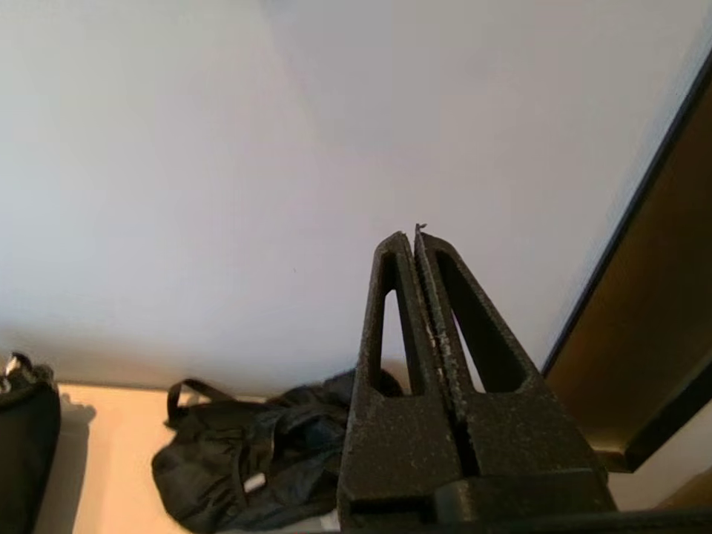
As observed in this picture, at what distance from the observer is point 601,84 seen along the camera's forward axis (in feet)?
1.526

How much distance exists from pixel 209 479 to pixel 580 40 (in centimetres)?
72.4

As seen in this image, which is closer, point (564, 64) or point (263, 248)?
point (564, 64)

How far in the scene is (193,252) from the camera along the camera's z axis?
662 millimetres

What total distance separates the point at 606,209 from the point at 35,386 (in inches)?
34.04

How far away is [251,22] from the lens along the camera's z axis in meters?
0.448

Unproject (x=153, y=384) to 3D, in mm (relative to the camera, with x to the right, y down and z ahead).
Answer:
(-391, 227, 918)

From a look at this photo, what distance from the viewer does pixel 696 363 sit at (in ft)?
2.534

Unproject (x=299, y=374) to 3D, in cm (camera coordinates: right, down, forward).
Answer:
(-10.1, 19.3, 85.8)

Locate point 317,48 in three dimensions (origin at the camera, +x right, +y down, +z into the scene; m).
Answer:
(-0.037, -0.209, 0.461)

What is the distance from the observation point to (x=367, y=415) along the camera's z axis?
0.080 meters

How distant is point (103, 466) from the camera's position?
0.821 metres

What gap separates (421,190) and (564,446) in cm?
50.8

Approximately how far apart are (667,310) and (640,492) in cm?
67.0

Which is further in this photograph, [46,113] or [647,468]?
[647,468]

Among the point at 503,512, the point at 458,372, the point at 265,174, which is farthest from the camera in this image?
the point at 265,174

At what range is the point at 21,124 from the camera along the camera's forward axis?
0.539m

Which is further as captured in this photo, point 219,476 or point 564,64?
point 219,476

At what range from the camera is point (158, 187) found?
0.588 meters

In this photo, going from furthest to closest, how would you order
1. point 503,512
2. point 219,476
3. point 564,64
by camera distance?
point 219,476, point 564,64, point 503,512

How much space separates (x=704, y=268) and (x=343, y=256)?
0.464 meters

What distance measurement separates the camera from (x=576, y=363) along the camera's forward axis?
78.8cm

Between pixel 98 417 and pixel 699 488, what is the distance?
126.3cm
